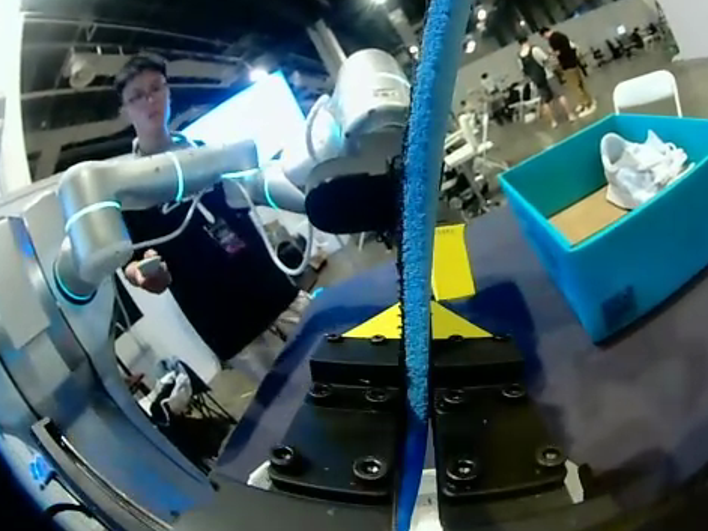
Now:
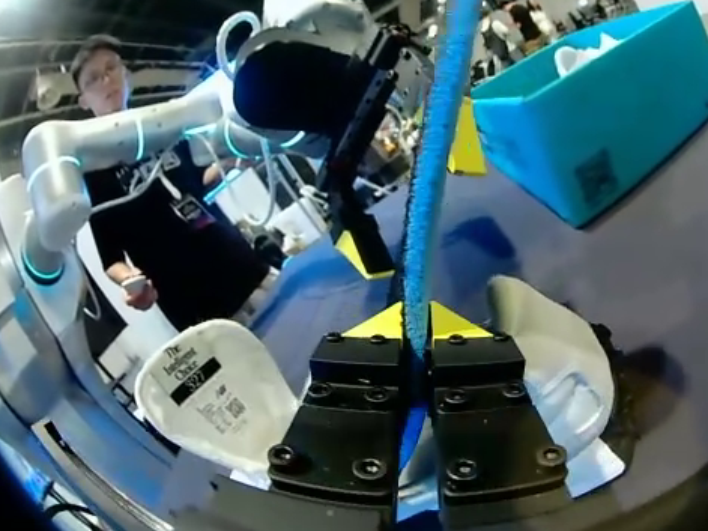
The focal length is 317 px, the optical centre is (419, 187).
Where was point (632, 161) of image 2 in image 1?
[653, 291]
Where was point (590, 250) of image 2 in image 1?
[603, 365]
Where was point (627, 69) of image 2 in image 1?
[669, 212]
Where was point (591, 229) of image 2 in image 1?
[607, 346]
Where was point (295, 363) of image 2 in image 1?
hidden
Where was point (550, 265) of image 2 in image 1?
[565, 374]
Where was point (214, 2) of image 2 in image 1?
[255, 0]
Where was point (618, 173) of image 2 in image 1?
[639, 302]
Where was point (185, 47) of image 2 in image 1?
[223, 42]
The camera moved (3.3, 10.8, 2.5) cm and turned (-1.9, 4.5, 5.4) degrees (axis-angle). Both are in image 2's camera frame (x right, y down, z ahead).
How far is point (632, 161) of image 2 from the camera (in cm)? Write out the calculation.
Same point in image 1: (653, 291)
Lens distortion: too large to triangulate
Depth by eye ≈ 26.9 cm
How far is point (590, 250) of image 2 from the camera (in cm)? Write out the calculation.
Same point in image 1: (603, 365)
Lens distortion: too large to triangulate
Depth by eye ≈ 25.4 cm
